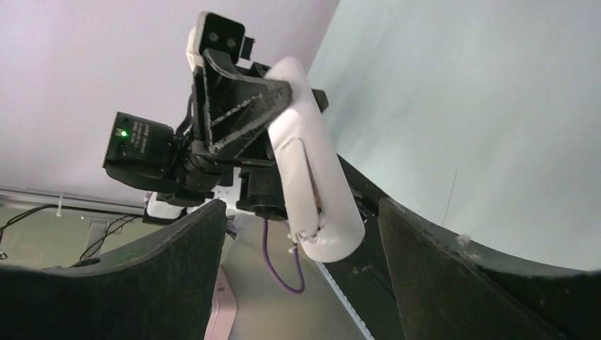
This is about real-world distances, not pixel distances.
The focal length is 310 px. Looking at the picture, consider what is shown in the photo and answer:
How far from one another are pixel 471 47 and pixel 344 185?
0.287m

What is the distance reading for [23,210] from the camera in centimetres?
58.4

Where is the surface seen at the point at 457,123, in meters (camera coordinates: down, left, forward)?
(-0.054, -0.175, 0.344)

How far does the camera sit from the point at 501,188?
291 millimetres

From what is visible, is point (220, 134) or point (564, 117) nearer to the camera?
point (220, 134)

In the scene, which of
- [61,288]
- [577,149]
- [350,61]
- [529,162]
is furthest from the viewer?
[350,61]

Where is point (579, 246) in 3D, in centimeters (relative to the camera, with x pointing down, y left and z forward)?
(5.9, -21.6, 23.6)

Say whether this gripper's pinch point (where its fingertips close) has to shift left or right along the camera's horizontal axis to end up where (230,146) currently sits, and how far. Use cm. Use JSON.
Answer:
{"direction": "left", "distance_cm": 5.2}

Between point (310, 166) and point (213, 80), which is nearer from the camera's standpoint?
point (310, 166)

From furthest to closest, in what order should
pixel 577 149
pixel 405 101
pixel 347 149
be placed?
pixel 347 149
pixel 405 101
pixel 577 149

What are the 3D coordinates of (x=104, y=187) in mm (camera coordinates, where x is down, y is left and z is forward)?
(34, 425, 647)

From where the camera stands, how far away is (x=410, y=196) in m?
0.375

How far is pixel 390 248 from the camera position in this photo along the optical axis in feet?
0.424

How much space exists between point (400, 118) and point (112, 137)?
0.339 m

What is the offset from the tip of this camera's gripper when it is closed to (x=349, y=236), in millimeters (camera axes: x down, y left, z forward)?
(18, -25, 14)

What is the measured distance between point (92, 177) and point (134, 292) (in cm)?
69.0

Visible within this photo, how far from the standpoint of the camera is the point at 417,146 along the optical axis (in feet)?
1.258

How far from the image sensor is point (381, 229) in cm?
14.5

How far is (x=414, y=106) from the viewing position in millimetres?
400

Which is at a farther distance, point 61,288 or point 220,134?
point 220,134

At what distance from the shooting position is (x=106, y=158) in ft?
0.876

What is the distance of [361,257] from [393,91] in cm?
23.8

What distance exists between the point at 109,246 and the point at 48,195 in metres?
0.158

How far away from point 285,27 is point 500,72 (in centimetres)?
47.9

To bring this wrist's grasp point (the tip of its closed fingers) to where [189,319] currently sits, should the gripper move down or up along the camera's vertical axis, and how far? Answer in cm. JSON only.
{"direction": "down", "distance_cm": 3.3}

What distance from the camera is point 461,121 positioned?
341 mm

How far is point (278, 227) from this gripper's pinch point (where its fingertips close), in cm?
47.5
